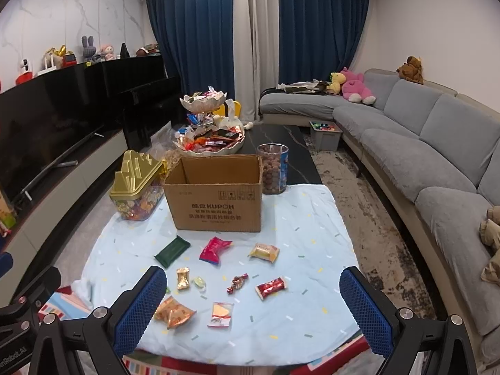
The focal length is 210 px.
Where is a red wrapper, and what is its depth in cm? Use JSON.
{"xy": [277, 285], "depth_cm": 40.4}
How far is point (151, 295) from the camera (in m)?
0.09
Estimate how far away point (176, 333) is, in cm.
33.1
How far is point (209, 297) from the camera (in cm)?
40.2
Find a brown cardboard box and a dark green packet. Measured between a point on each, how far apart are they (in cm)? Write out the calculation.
Brown cardboard box: at (210, 193), depth ~ 47.0 cm
Dark green packet: at (178, 246), depth ~ 50.1 cm
Difference in the image plane ~ 15.9 cm
Depth difference = 50.1 - 47.0 = 3.1 cm
Distance = sqrt(difference in the image plane**2 + depth difference**2) = sqrt(15.9**2 + 3.1**2) = 16.2 cm
